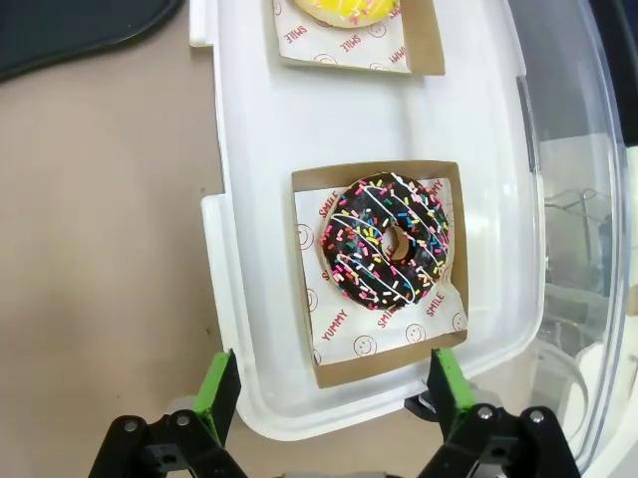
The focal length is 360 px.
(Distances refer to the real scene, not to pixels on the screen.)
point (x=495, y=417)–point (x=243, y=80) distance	23 cm.
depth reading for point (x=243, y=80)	22 cm.
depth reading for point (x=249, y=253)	23 cm.
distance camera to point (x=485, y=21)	29 cm.
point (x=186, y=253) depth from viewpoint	23 cm.
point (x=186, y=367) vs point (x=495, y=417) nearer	Point (x=495, y=417).
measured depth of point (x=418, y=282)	23 cm.
